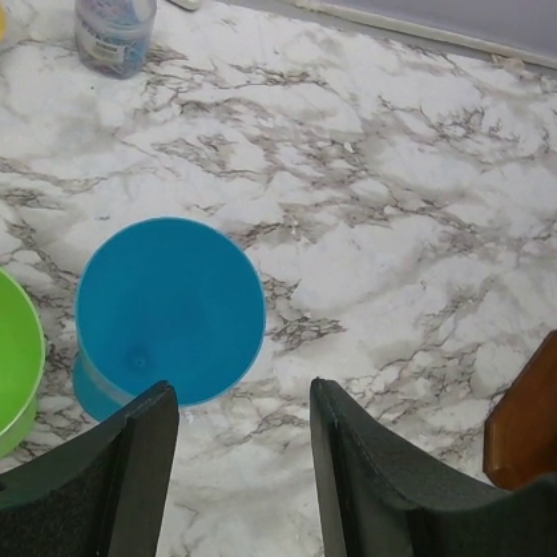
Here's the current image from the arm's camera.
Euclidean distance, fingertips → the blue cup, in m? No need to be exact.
roughly 0.11 m
